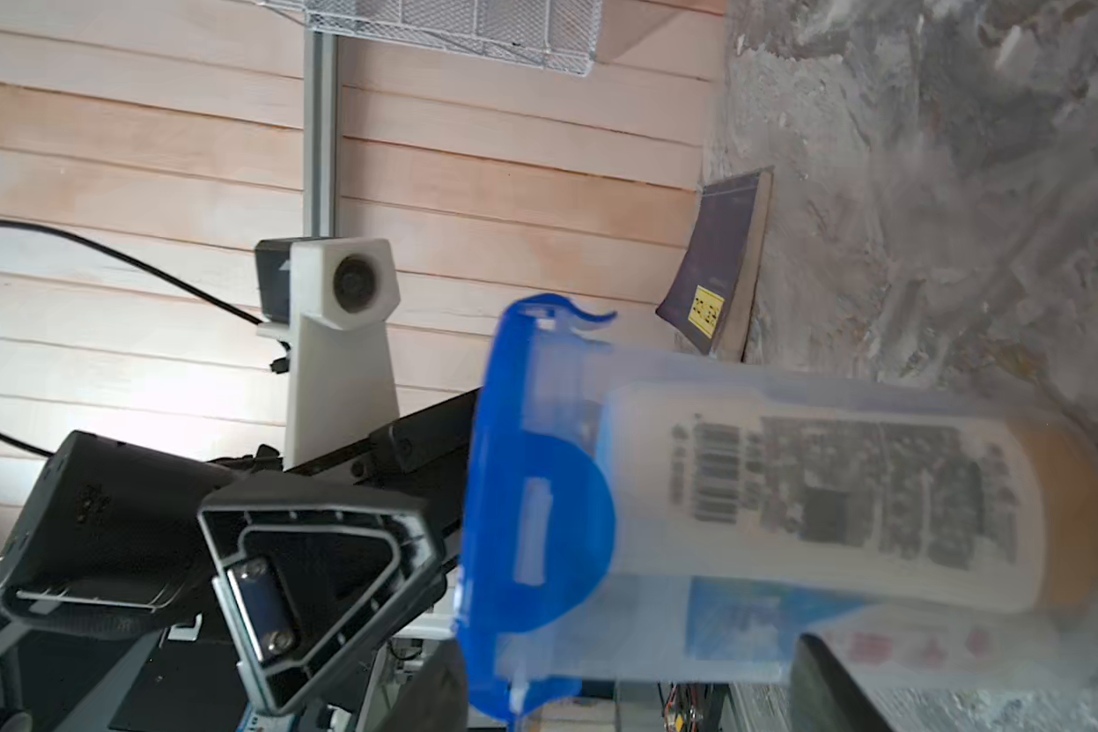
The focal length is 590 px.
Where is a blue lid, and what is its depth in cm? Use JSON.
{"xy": [517, 458], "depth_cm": 11.4}
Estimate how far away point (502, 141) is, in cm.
68.5
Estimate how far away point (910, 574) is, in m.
0.123
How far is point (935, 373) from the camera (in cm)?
20.7
